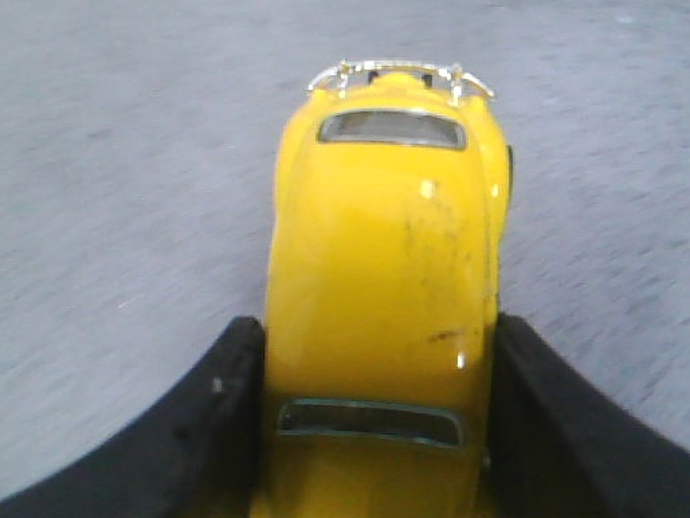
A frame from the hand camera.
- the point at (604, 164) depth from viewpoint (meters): 0.25
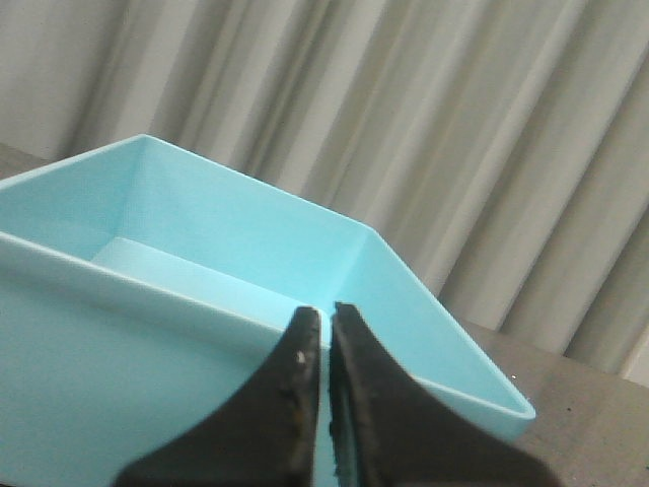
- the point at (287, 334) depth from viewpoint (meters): 0.10
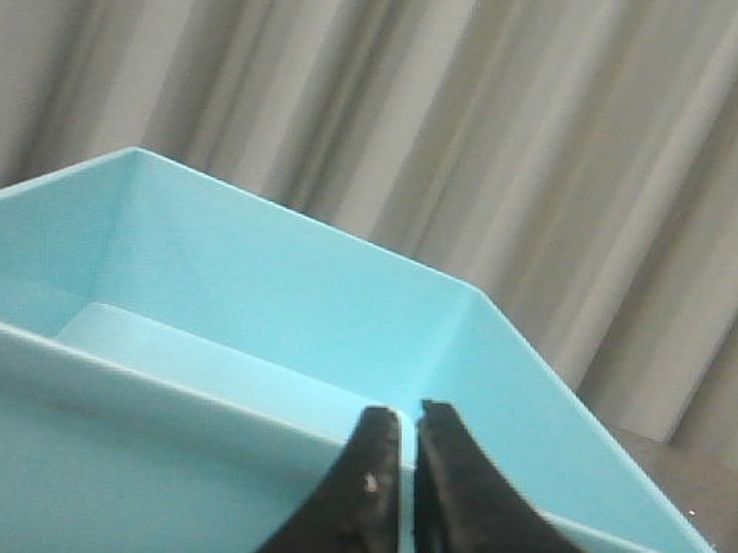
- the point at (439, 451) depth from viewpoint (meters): 0.09
